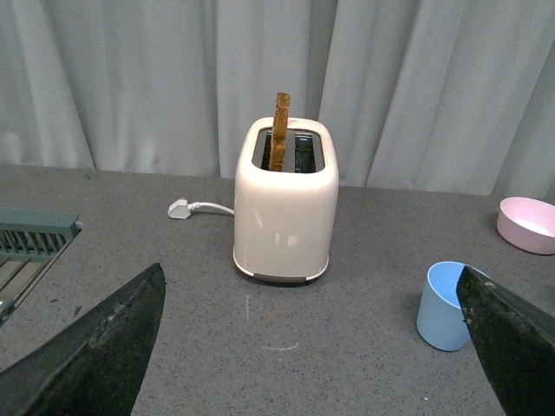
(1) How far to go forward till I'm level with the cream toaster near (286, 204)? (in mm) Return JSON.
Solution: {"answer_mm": 272}
